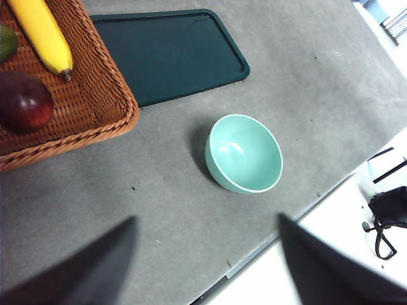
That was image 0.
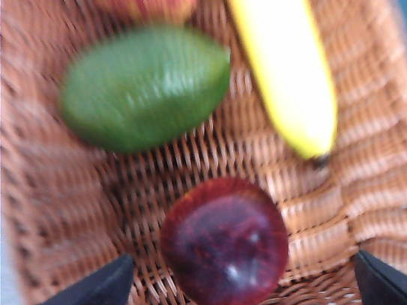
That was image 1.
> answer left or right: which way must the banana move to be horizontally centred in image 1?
left
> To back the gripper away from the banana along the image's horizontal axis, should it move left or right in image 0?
right
